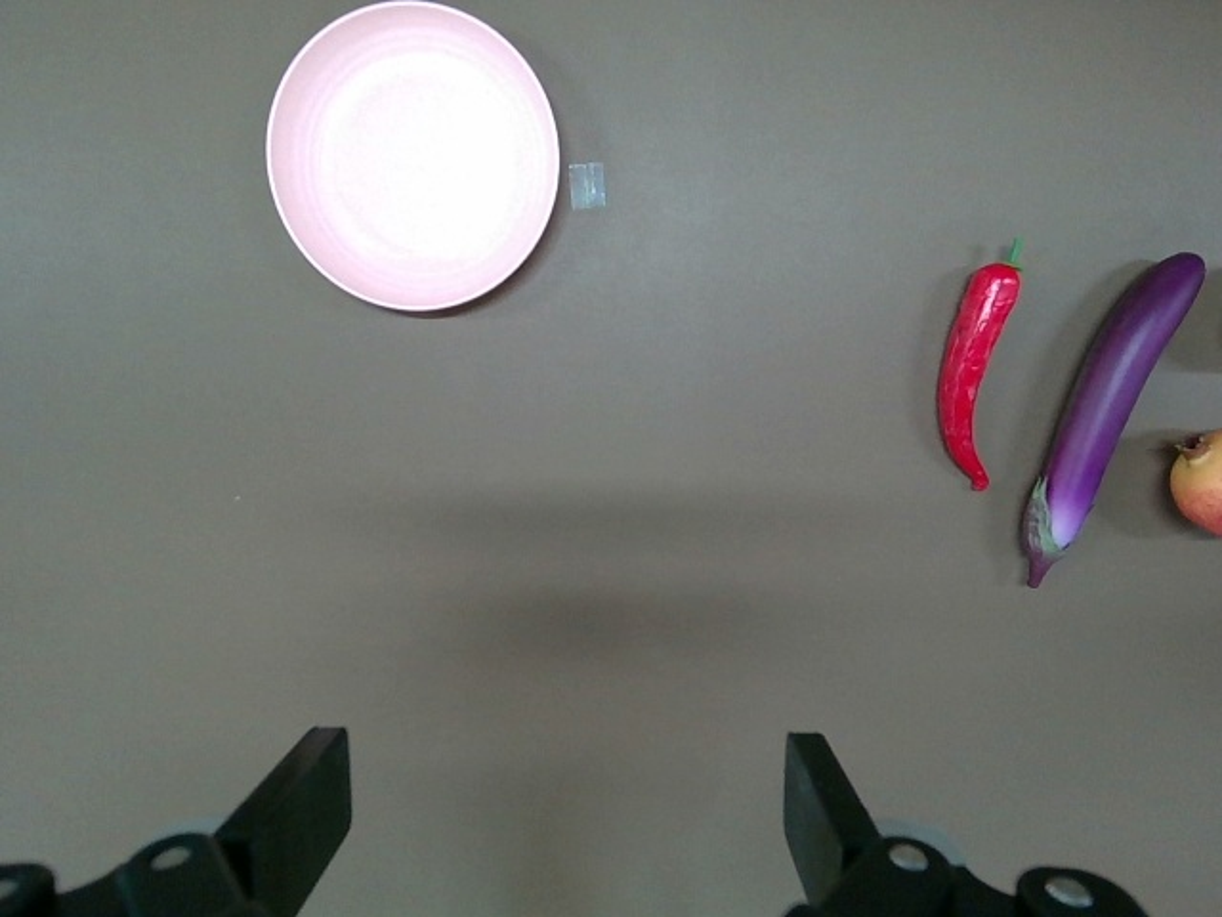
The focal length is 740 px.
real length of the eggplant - 22.2 cm
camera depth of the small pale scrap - 51.3 cm
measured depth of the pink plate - 50.3 cm
